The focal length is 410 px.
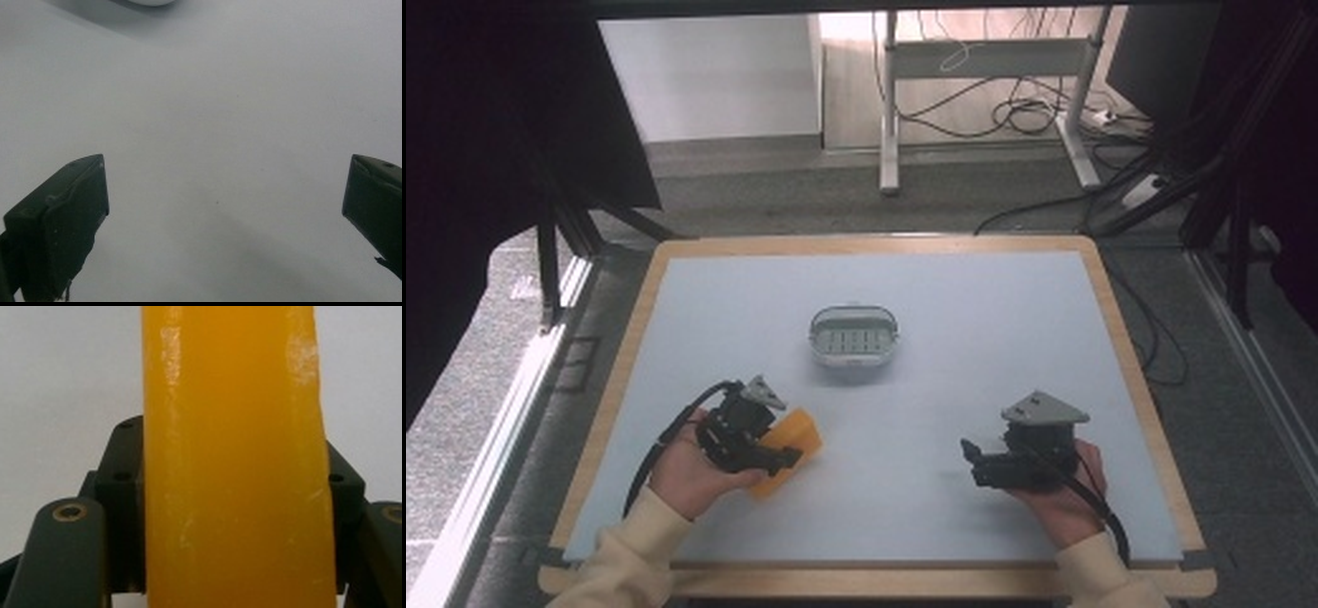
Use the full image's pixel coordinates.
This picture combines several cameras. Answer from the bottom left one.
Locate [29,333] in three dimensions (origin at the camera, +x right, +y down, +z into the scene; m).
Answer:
(-0.069, -0.049, 0.161)

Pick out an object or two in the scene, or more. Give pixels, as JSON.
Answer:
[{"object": "soap", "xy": [235, 461]}]

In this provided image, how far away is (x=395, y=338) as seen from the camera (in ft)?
0.600

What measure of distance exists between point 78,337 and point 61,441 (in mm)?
43

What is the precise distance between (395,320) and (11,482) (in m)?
0.175

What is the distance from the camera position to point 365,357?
17.9cm

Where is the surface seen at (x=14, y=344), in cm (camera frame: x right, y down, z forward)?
(-7.4, -4.4, 15.9)

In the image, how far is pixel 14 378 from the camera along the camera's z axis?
0.156 metres

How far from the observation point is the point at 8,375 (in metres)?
0.156

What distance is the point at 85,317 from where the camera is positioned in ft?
0.541

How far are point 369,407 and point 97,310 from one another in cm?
12.0

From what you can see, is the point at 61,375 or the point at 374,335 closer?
the point at 61,375

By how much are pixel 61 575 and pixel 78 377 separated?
114 mm

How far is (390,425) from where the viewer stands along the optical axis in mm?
175

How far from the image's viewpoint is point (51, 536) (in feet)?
0.223

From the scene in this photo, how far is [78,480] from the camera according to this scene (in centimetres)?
15.2

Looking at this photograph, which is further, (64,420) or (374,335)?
(374,335)
